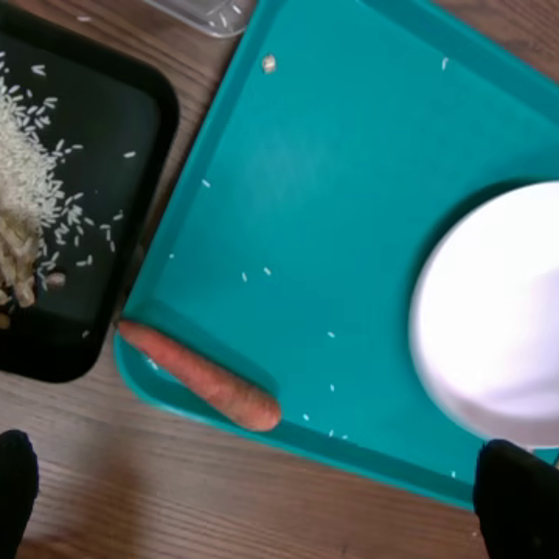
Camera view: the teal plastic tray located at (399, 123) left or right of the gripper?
Right.
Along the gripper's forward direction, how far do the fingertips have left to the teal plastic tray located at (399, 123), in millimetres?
268 millimetres.
